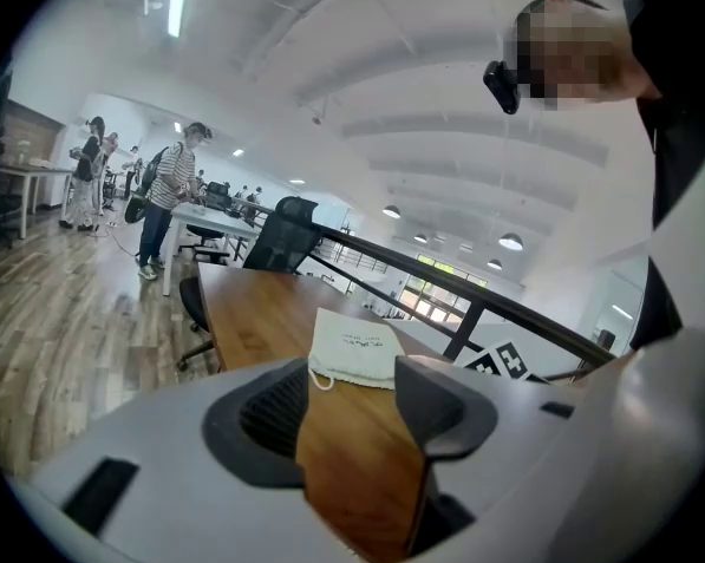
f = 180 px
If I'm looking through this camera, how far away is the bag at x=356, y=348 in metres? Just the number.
0.45

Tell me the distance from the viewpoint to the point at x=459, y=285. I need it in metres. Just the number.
0.68

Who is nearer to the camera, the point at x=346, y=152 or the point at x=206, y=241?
point at x=206, y=241

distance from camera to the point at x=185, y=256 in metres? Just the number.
2.04

